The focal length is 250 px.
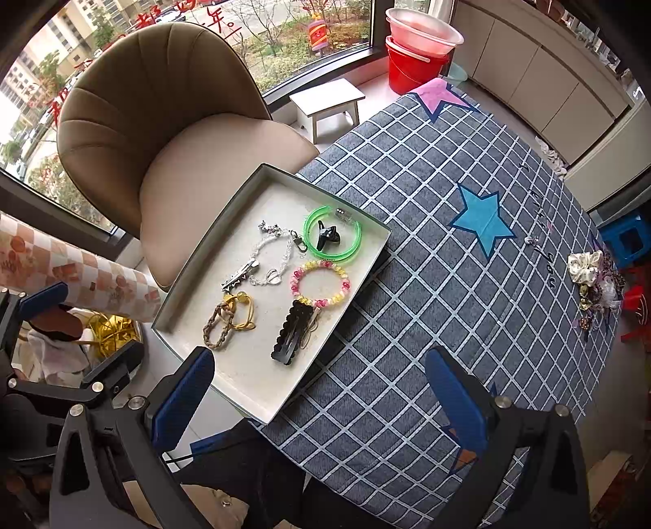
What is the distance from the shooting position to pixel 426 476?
0.26 metres

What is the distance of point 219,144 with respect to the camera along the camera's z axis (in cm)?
53.9

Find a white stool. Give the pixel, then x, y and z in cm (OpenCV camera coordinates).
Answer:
(327,101), at (3.6, -72.6, 84.9)

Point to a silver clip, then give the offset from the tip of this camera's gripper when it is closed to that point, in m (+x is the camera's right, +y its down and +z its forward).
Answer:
(240,274), offset (-0.106, -0.040, 0.195)

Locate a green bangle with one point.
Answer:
[355,244]

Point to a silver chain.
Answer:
(272, 252)

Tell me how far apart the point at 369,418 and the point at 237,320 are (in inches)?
8.60

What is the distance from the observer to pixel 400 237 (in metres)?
0.33

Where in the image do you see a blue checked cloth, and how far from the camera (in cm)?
[427,285], 31.7 cm

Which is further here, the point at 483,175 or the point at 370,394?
the point at 483,175

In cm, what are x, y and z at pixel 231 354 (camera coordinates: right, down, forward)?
(-11.7, 10.2, 31.1)

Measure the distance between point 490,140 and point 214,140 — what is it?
65.4cm

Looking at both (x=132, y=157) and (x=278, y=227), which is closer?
(x=278, y=227)

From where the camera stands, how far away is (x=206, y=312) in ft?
1.06

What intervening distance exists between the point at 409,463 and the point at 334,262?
12.17 inches

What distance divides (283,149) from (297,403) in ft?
1.68

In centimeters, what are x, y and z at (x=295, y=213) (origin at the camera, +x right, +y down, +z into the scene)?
(-3.3, -9.1, 34.5)

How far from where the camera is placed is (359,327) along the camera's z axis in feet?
1.03

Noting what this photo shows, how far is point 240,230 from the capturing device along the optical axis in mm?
345

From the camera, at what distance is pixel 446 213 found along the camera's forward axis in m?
0.34

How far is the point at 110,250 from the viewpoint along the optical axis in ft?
2.60

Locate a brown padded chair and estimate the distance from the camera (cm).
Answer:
(183,142), 55.7 cm

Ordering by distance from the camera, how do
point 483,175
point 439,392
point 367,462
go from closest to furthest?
point 439,392, point 367,462, point 483,175
